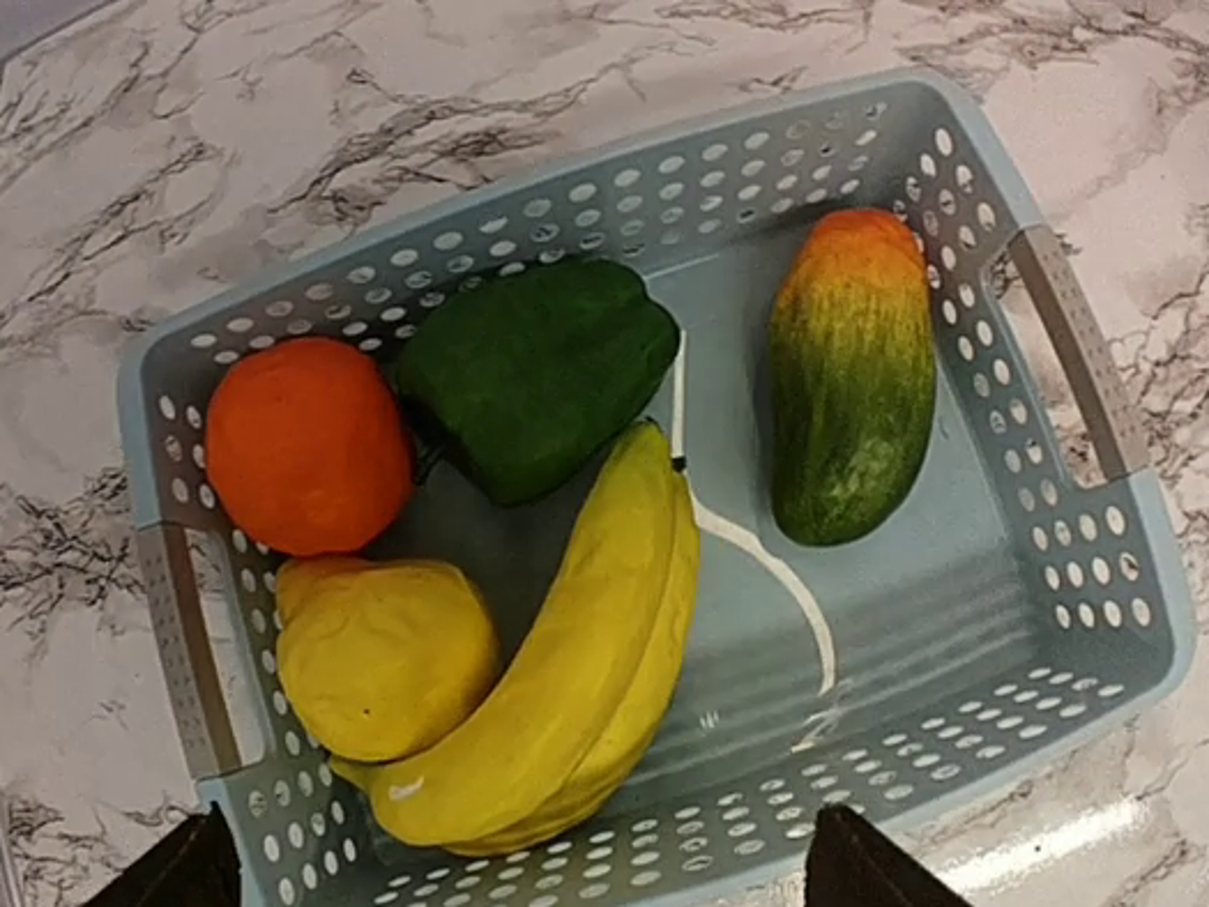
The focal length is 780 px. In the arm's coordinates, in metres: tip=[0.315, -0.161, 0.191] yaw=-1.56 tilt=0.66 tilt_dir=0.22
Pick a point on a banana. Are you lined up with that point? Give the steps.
Banana: at (493, 770)
Going straight down, the gripper lands at: (588, 736)
Offset right in the picture ≈ -0.026 m
Offset up in the picture ≈ -0.010 m
Picture right, in the arm's axes = (cos(yaw), sin(yaw)) = (cos(-1.56), sin(-1.56)) = (0.011, -1.000)
Picture up, in the arm's axes = (-sin(yaw), cos(yaw)) = (1.000, 0.011)
Move = offset right * picture right + offset up * picture up = -0.026 * (0.011, -1.000) + (-0.010) * (1.000, 0.011) = (-0.010, 0.026) m
New position = tip + move = (0.315, -0.161) + (-0.010, 0.026) = (0.305, -0.135) m
Distance to move = sqrt((-0.010)^2 + 0.026^2) = 0.028 m
Lined up (within 0.02 m)? 0.028 >= 0.02, so no
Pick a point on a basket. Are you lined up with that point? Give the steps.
Basket: at (894, 673)
Going straight down, the gripper lands at: (588, 736)
Offset right in the picture ≈ 0.108 m
Offset up in the picture ≈ 0.008 m
Picture right, in the arm's axes = (cos(yaw), sin(yaw)) = (cos(-1.56), sin(-1.56)) = (0.011, -1.000)
Picture up, in the arm's axes = (-sin(yaw), cos(yaw)) = (1.000, 0.011)
Move = offset right * picture right + offset up * picture up = 0.108 * (0.011, -1.000) + 0.008 * (1.000, 0.011) = (0.009, -0.108) m
New position = tip + move = (0.315, -0.161) + (0.009, -0.108) = (0.324, -0.269) m
Distance to move = sqrt(0.009^2 + (-0.108)^2) = 0.108 m
Lined up (within 0.02 m)? 0.108 >= 0.02, so no
